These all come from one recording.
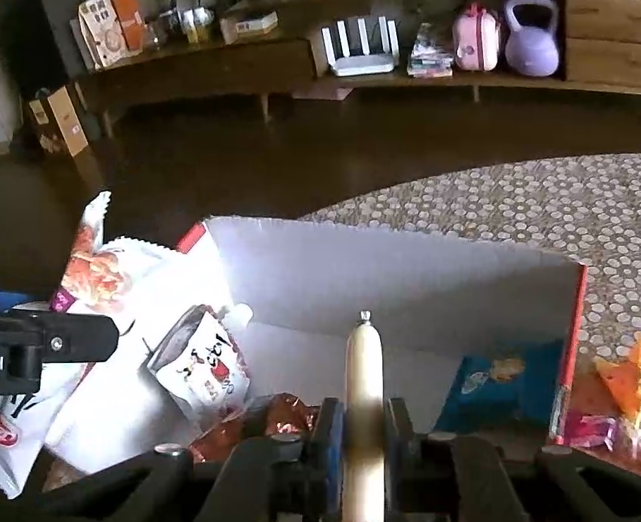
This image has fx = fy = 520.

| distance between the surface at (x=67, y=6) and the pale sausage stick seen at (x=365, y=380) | 2.48 metres |
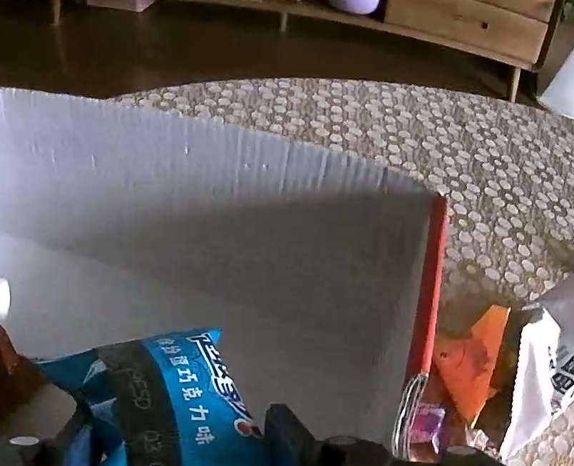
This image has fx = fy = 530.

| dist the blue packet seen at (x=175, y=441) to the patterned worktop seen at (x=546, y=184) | 0.42 metres |
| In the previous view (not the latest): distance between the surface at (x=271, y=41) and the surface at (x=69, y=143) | 1.12 metres |
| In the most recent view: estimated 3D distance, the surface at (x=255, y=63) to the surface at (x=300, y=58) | 0.15 metres |
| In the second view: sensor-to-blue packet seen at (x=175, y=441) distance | 0.11 metres |
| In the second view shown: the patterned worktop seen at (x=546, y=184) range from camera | 0.43 metres |
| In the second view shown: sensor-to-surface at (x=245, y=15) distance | 1.78 metres |
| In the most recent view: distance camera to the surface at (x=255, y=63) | 1.53 metres |
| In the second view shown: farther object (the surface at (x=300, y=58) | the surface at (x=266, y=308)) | the surface at (x=300, y=58) |
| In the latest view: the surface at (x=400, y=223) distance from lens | 0.23 metres |
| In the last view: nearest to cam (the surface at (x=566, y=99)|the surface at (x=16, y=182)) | the surface at (x=16, y=182) |
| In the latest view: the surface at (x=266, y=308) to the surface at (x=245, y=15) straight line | 1.70 metres |
